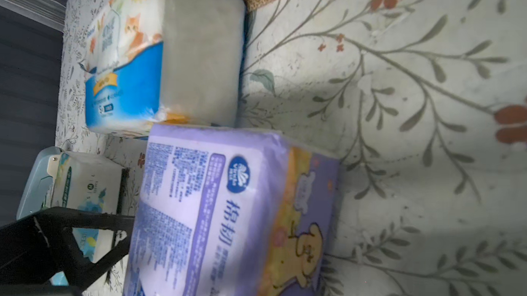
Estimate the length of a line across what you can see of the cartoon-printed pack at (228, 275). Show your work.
True span ~ 9.9 cm
Edges: (129, 258), (314, 290)
Apparent span = sqrt((314 - 129)**2 + (290 - 258)**2) = 188 px
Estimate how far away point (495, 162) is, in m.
0.09
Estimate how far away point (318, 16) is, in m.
0.14
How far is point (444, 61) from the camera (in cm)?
10.0
